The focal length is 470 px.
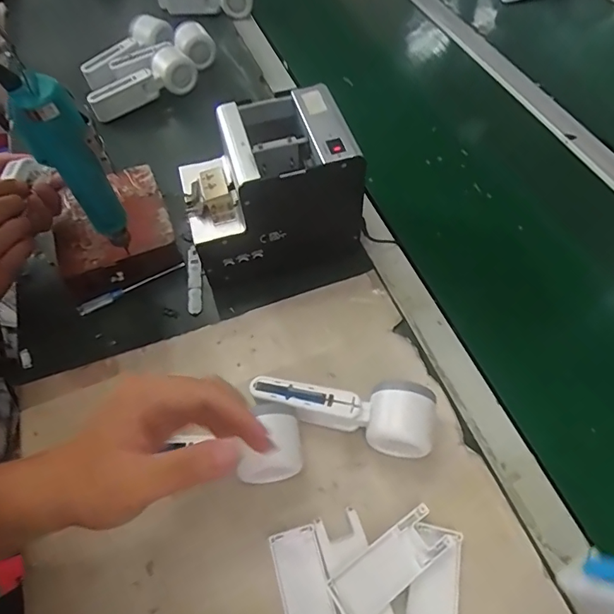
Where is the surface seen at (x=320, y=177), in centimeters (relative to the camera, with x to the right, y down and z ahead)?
(1.3, -12.5, 45.3)

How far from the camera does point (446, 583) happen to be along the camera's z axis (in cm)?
37.5

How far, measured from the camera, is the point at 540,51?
977 millimetres

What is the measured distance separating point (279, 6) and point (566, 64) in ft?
2.061

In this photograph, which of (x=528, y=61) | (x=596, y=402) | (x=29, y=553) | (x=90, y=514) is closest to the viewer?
(x=90, y=514)

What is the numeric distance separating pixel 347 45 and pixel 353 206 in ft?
2.971

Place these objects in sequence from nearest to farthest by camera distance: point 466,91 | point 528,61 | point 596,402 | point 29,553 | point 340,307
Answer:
point 29,553 → point 340,307 → point 596,402 → point 528,61 → point 466,91

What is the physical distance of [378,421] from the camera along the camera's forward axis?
40.6 cm

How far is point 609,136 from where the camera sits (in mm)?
926

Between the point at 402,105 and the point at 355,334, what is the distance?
96.2cm

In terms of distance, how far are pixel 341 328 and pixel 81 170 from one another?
0.286m

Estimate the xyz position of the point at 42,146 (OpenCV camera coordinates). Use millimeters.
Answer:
(-200, -122, 353)

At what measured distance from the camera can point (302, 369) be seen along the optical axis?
1.580ft

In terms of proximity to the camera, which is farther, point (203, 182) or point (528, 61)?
point (528, 61)

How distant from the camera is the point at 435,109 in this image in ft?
4.190

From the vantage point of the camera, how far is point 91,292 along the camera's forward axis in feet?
1.727

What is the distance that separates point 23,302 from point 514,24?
3.355 feet

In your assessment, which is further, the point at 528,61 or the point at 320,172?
the point at 528,61

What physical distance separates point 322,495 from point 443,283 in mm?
366

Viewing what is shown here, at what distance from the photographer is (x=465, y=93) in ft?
4.135

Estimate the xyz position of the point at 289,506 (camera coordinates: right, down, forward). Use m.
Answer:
(-0.015, 0.173, 0.405)

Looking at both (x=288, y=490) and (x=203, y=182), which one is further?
(x=203, y=182)

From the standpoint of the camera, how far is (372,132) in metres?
1.294
